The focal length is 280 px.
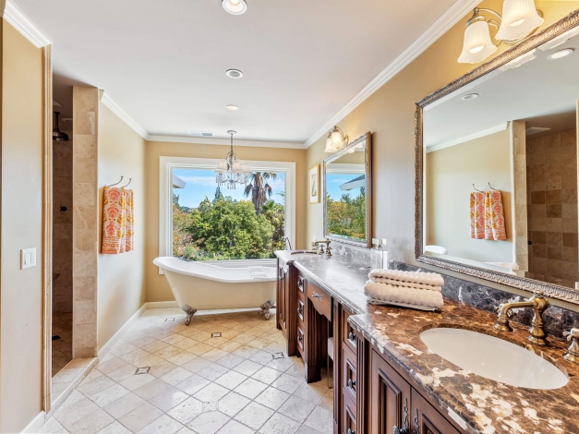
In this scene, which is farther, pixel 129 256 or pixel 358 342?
pixel 129 256

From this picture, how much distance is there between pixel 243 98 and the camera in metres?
2.67

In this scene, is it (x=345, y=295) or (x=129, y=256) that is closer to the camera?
(x=345, y=295)

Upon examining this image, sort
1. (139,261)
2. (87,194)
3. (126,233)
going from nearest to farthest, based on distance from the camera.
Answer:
(87,194)
(126,233)
(139,261)

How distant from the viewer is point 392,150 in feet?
6.82

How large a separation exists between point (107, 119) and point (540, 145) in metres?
3.33

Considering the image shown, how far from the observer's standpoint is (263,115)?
314 centimetres

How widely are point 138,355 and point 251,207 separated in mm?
2489

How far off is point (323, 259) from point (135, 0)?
2.37m

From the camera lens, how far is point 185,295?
3.34m

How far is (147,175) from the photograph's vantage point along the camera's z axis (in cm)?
398

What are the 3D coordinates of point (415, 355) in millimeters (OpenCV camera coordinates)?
(389, 429, 846)

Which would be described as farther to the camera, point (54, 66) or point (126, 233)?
point (126, 233)

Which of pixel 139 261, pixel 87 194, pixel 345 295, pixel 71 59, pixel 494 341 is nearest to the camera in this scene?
pixel 494 341

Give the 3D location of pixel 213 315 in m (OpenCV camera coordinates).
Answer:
(-1.01, 1.32, 3.71)

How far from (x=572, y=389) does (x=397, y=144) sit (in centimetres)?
164

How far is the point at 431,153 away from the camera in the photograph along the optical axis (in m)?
1.66

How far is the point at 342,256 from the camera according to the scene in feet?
9.71

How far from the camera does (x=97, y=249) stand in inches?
100

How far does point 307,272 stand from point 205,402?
119 cm

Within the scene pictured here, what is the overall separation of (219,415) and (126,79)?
270 cm

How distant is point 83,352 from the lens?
8.29ft

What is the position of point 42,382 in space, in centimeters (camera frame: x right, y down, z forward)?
(-164, 110, 185)
